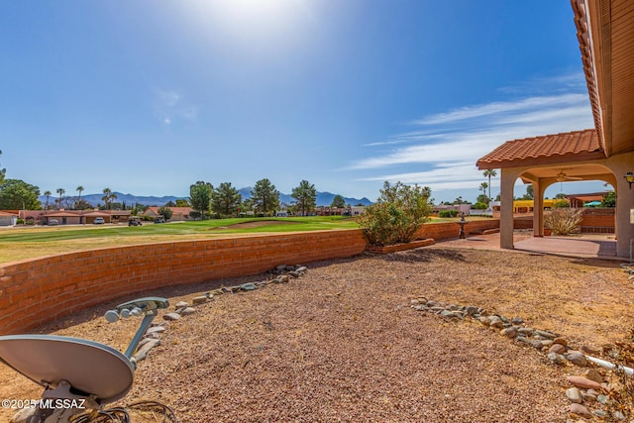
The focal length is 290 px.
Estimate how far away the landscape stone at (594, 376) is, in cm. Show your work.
Edge pixels: (583, 374), (603, 380)
Actual size: about 17.6 cm
Apparent size = sqrt((603 - 583)^2 + (380 - 374)^2) = 21 px
Depth = focal length * actual size / apparent size = 290 * 17.6 / 21 = 243.0 cm
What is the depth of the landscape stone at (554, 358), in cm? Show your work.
Edge pixels: (546, 355), (565, 361)
Actual size: about 18.8 cm
Apparent size = sqrt((565 - 546)^2 + (361 - 355)^2) = 20 px
Depth = focal length * actual size / apparent size = 290 * 18.8 / 20 = 272.6 cm
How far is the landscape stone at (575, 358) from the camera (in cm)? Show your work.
Edge pixels: (566, 352), (587, 363)
Actual size: about 22.4 cm
Apparent size = sqrt((587 - 566)^2 + (363 - 352)^2) = 24 px
Depth = focal length * actual size / apparent size = 290 * 22.4 / 24 = 270.7 cm
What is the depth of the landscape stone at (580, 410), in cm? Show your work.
Edge pixels: (570, 406), (591, 413)
Actual size: about 16.0 cm
Apparent size = sqrt((591 - 570)^2 + (413 - 406)^2) = 22 px
Depth = focal length * actual size / apparent size = 290 * 16.0 / 22 = 210.9 cm
